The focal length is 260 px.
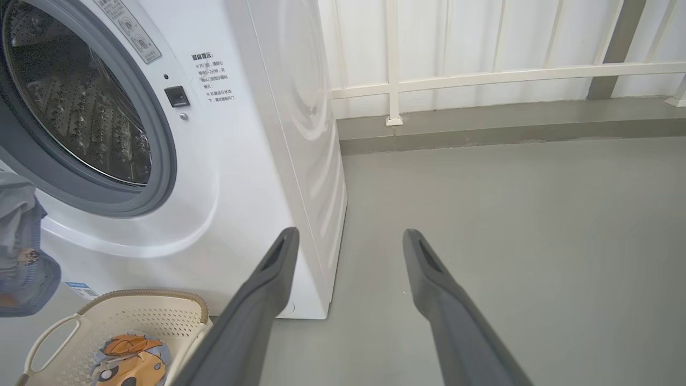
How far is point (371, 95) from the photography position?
1.056 m

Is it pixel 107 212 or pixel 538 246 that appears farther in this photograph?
pixel 538 246

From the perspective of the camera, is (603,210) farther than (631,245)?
Yes

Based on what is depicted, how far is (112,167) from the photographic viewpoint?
1.482 ft

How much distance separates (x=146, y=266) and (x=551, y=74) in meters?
1.313

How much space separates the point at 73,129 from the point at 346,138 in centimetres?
74.8

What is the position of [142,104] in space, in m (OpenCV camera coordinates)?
(-0.230, -0.100, 0.292)

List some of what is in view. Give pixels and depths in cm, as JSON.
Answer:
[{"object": "orange garment", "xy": [131, 359], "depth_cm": 44.7}, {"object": "white railing", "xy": [482, 75], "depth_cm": 94.0}]

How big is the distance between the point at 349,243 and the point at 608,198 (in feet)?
2.238

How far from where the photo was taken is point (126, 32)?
25.1cm

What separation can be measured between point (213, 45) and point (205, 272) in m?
0.358

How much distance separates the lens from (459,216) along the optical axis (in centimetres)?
69.6

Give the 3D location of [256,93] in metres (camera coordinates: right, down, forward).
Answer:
(-0.091, -0.102, 0.268)

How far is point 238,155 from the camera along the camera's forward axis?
0.989 feet

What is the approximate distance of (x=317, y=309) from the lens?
18.57 inches

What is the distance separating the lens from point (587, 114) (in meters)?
0.909

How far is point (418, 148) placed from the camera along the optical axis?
3.258ft

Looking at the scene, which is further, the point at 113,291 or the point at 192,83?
the point at 113,291
